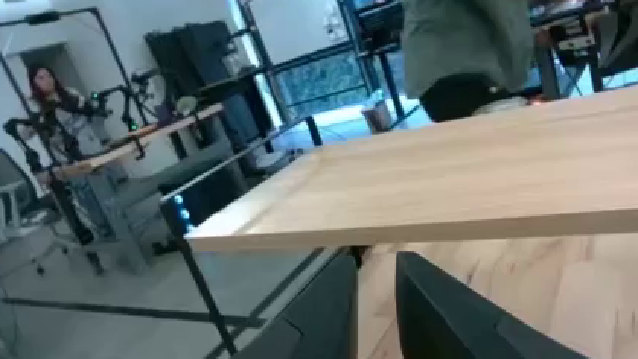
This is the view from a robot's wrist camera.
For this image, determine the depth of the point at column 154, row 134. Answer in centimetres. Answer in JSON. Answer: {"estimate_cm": 337.2}
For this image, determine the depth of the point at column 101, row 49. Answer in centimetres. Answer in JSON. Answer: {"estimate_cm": 415.2}
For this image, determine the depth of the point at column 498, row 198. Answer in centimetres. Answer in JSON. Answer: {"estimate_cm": 25.7}
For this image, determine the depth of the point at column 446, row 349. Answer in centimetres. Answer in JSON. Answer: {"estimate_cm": 7.2}
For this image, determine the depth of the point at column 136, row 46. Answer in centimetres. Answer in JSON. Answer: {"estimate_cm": 420.1}
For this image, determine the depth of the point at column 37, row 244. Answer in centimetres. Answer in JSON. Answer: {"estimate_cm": 422.2}
